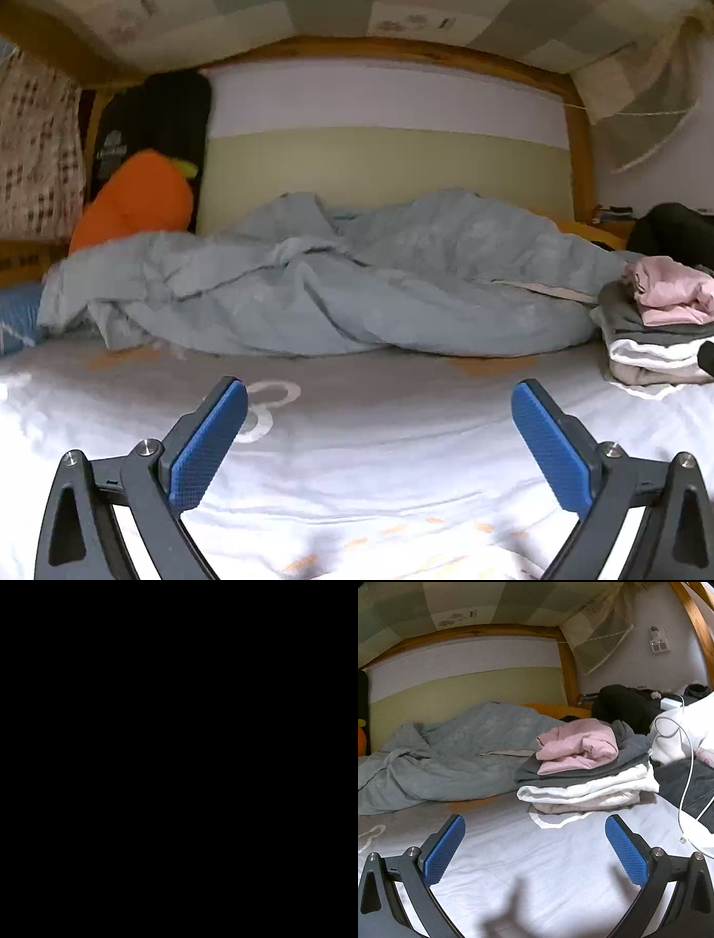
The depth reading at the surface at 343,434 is 28.1 cm.
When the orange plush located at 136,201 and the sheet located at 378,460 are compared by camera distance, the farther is the orange plush.
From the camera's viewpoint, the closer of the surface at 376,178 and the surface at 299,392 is the surface at 299,392.
